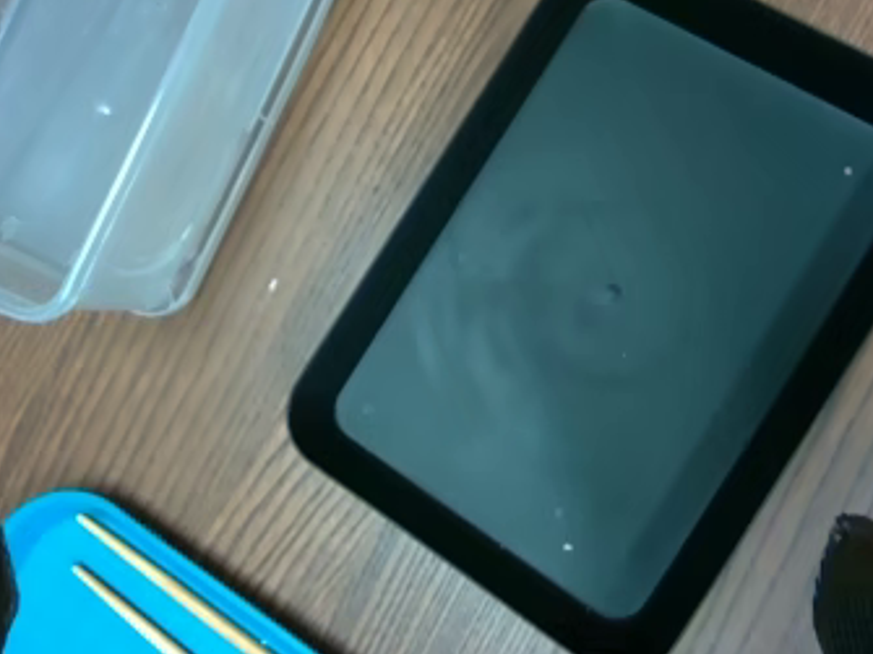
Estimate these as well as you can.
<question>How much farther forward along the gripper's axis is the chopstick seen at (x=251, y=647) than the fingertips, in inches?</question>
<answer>8.2</answer>
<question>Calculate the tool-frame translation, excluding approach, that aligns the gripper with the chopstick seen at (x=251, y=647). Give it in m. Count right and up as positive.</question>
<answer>[-0.075, -0.261]</answer>
